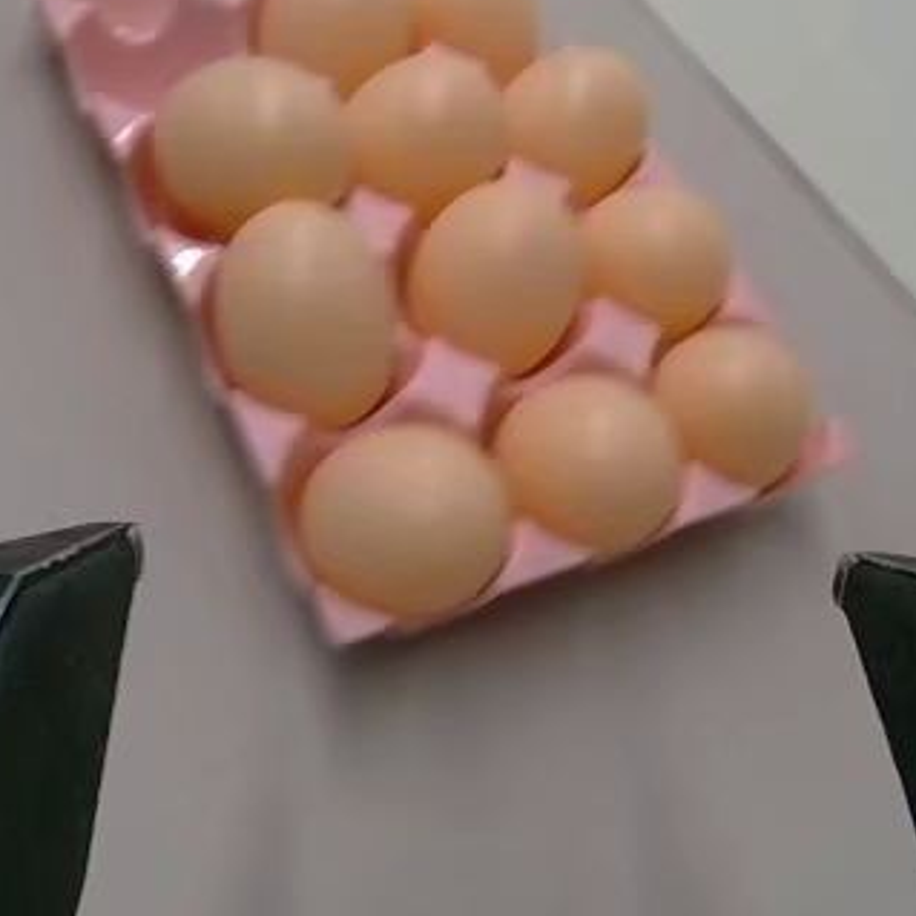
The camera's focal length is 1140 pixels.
width of the tan egg at (248, 133)? No need to be exact.
4cm
